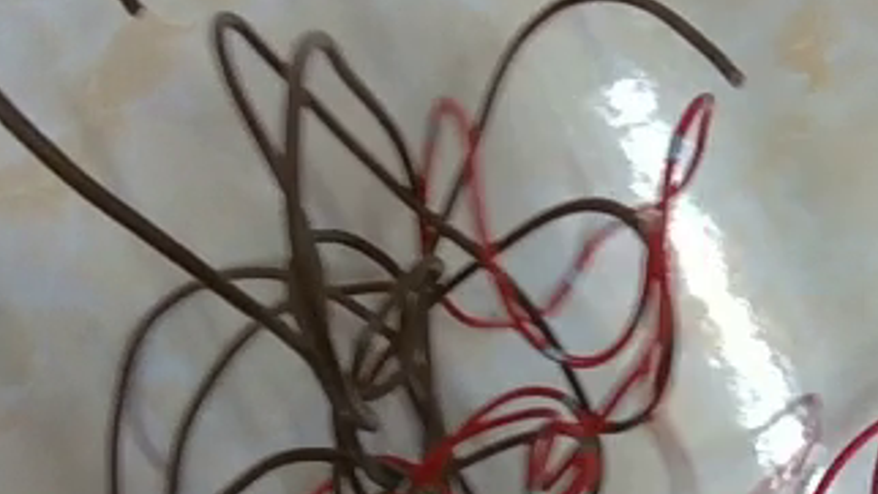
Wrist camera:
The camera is 0.179 m above the floor.
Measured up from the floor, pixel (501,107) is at 0.000 m.
